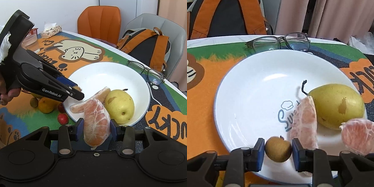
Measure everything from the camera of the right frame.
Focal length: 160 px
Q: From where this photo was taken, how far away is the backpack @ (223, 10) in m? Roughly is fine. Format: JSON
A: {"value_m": 0.46}
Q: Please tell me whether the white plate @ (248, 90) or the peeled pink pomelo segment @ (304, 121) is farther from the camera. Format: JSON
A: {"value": "white plate"}
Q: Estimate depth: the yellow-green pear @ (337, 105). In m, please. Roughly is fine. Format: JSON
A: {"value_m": 0.17}
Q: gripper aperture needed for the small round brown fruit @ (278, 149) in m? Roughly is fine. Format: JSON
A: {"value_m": 0.03}
